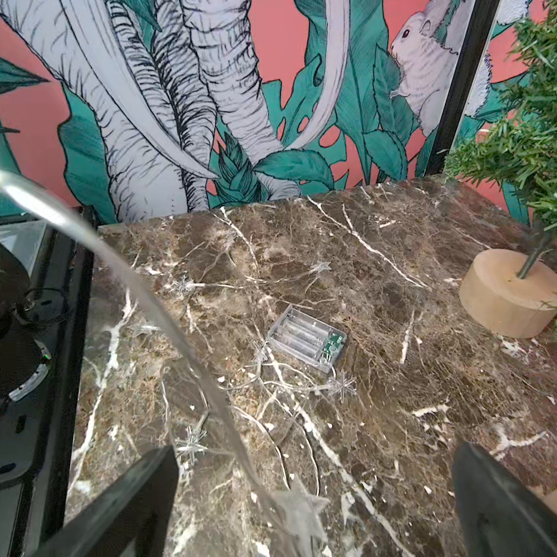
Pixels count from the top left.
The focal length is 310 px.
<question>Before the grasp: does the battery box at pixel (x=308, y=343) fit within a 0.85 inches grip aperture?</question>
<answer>no</answer>
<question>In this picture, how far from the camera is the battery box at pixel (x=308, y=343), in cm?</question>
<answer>35.2</answer>
